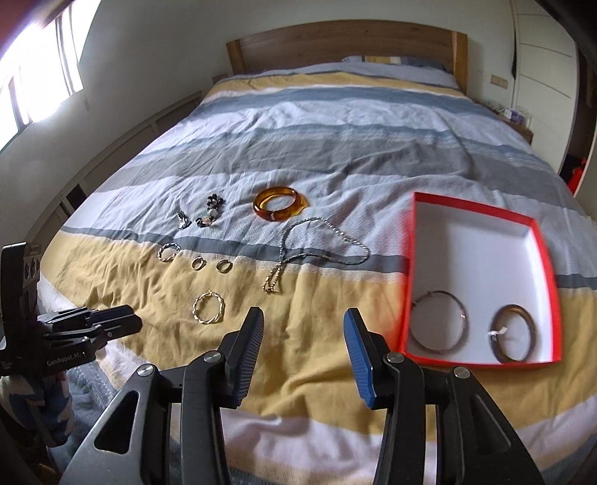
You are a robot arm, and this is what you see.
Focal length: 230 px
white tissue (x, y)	white tissue not visible
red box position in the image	(480, 267)
